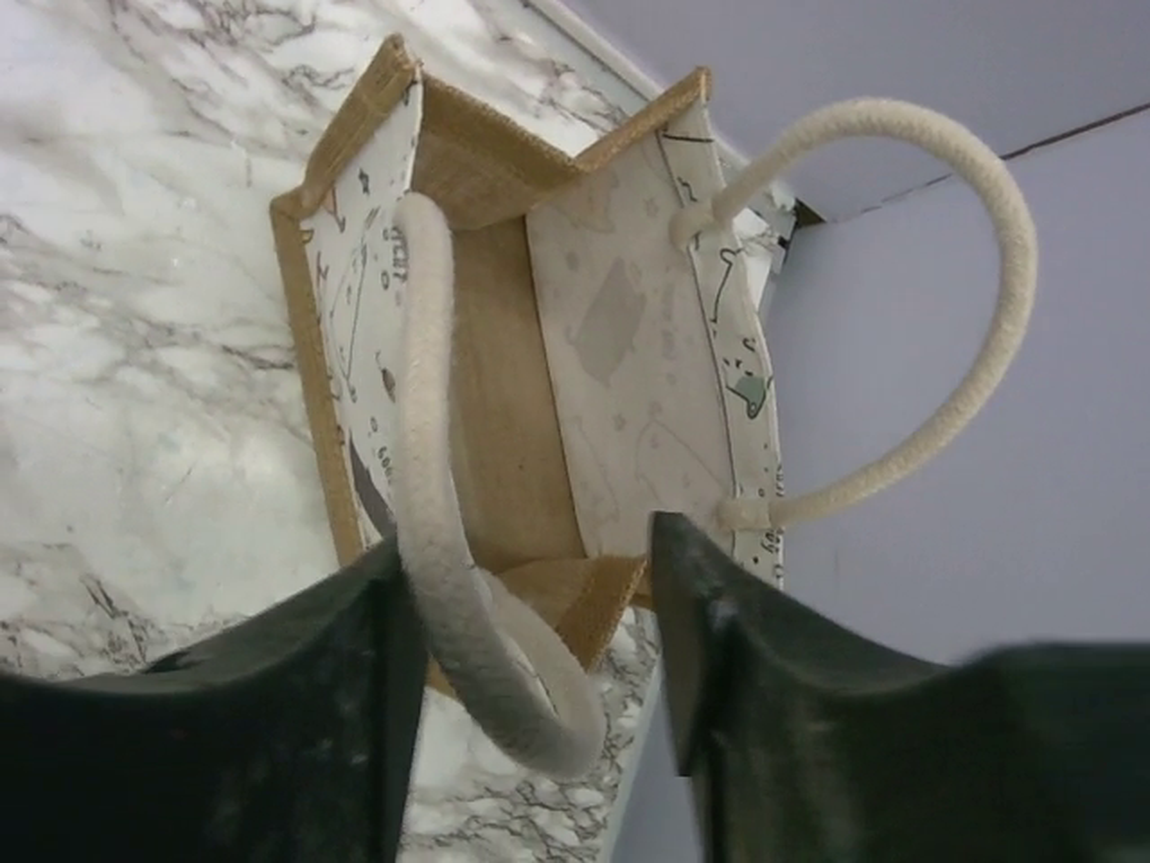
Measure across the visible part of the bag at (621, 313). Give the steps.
True size ≈ 20.3 cm
Edge pixels: (381, 49), (807, 517)
Size in pixels = √((807 − 381)² + (517 − 49)²) = 633 px
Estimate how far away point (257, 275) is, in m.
0.32
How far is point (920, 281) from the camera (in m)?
0.44
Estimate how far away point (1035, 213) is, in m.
0.40
